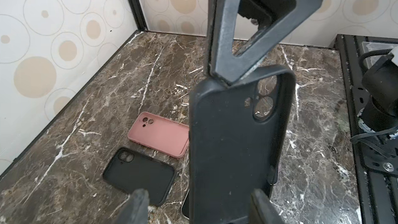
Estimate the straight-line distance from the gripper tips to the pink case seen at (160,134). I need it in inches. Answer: ~16.1 in
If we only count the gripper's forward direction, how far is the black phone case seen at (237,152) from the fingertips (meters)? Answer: ~0.056 m
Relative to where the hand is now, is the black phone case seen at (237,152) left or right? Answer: Right
